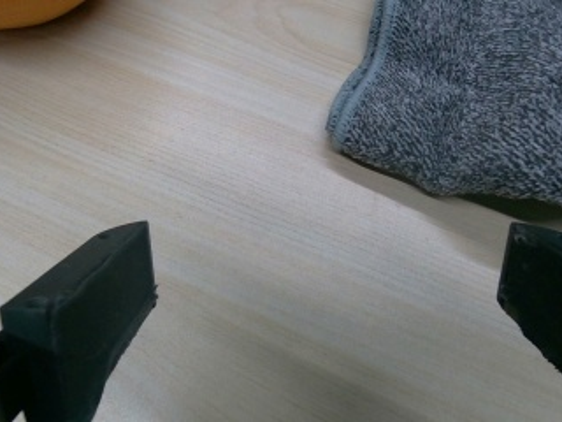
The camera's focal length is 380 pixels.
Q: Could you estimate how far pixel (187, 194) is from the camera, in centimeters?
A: 15.8 centimeters.
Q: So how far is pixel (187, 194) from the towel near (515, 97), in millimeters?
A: Roughly 134 millimeters.
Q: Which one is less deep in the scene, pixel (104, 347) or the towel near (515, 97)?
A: Pixel (104, 347), it seems.
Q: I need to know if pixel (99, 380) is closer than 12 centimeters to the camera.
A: Yep
